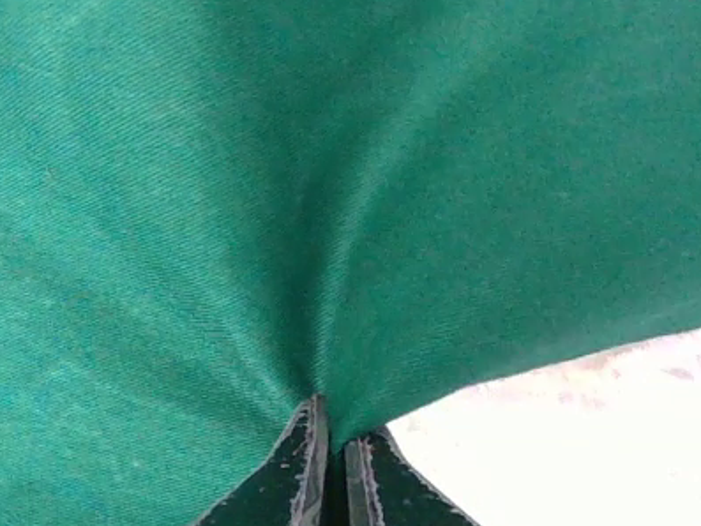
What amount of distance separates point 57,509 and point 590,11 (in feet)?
0.609

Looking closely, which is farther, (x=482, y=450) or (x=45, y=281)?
(x=482, y=450)

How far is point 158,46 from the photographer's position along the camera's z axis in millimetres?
168

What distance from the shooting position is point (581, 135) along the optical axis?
0.178 metres

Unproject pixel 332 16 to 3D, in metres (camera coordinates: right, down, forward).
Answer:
(-0.004, -0.054, 0.172)

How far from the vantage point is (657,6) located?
0.174 metres

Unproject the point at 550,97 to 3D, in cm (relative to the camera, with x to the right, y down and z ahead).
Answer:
(4.5, -3.7, 17.7)

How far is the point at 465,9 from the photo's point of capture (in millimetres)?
174

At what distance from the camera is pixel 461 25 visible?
0.573ft

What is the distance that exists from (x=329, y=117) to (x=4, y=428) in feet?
0.390

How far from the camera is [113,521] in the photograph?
0.671 feet

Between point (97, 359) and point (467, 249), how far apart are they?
0.097m

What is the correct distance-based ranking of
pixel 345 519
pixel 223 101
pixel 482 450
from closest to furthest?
pixel 345 519
pixel 223 101
pixel 482 450

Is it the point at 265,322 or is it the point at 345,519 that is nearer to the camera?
the point at 345,519

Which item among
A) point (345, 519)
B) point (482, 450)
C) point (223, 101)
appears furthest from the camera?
point (482, 450)

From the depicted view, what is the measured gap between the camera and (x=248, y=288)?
18.1 centimetres

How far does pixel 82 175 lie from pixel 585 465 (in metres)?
0.159

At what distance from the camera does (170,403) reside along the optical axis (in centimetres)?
19.4

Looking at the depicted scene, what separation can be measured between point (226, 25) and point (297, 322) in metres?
0.068

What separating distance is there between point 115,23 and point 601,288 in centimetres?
12.5

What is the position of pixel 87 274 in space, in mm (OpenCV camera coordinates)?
(-65, 3, 188)

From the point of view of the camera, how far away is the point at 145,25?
0.167 metres

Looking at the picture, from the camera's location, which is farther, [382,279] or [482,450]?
[482,450]
